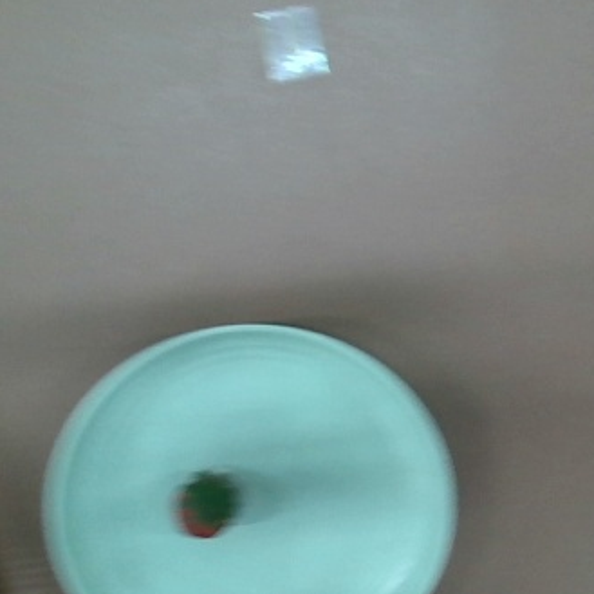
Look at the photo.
Question: What's the small pale scrap's width, in meters? Answer in JSON.
Answer: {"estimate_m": 0.028}

Question: What's the camera's distance to the small pale scrap, in meters? Answer in JSON.
Answer: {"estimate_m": 0.316}

